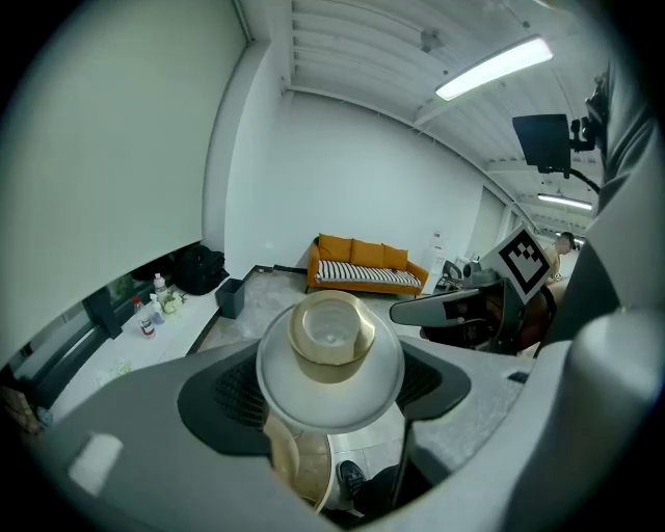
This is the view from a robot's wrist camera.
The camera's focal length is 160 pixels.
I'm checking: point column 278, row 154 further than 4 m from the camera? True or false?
False
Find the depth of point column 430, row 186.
Approximately 2.3 m
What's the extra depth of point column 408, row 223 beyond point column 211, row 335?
Approximately 1.4 m
